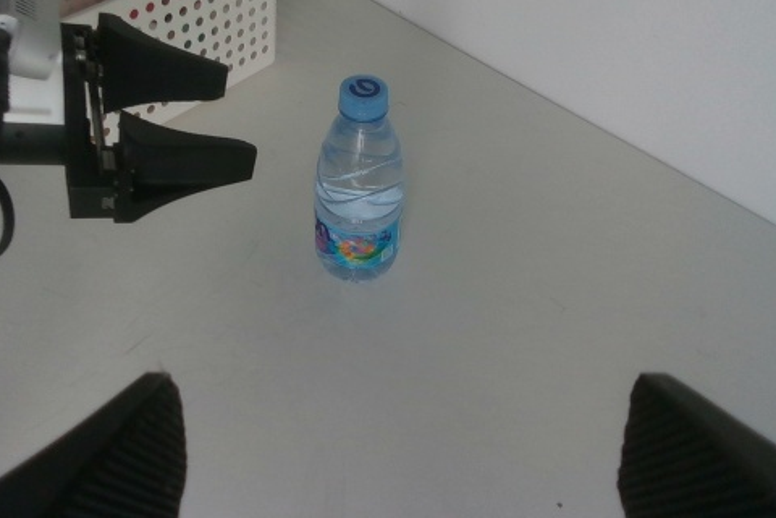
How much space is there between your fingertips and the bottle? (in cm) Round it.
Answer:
Roughly 36 centimetres
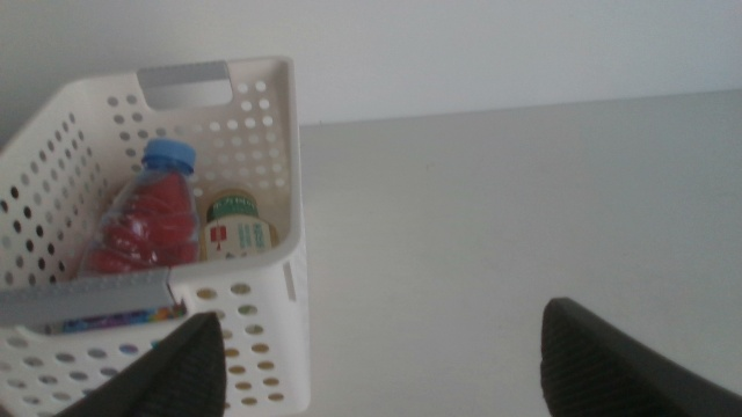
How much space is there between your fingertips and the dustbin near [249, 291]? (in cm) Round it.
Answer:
Roughly 13 centimetres
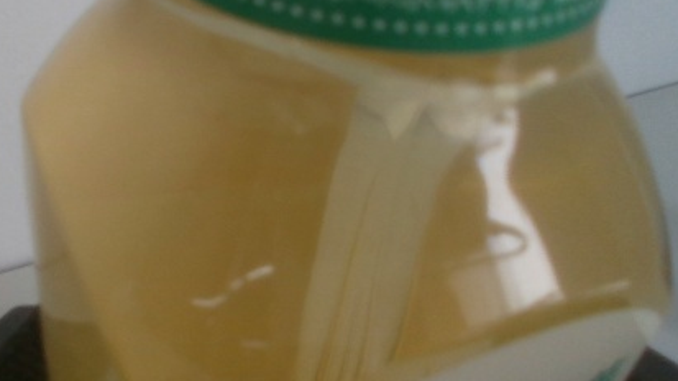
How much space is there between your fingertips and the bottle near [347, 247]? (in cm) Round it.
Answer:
Roughly 14 centimetres
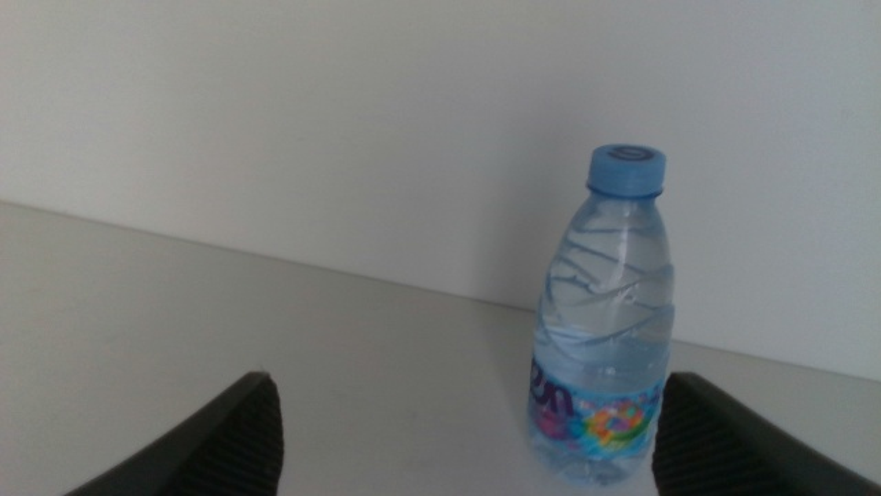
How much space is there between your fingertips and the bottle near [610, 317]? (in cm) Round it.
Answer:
Roughly 18 centimetres
